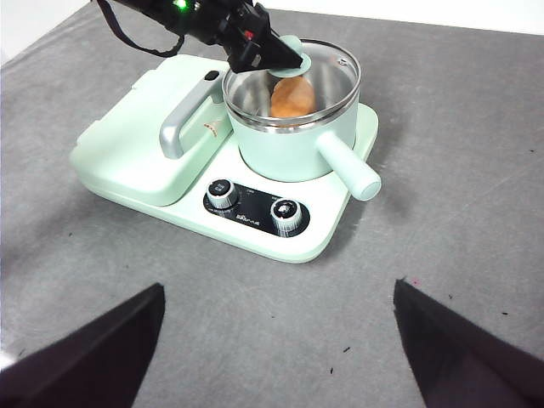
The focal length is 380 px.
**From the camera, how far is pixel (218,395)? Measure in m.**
0.380 meters

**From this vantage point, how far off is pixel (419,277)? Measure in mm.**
426 millimeters

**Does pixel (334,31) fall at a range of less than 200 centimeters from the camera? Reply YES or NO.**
YES

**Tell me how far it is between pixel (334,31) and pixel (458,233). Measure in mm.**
483 millimeters

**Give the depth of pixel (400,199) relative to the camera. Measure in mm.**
492 millimeters

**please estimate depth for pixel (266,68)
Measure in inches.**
16.2 inches

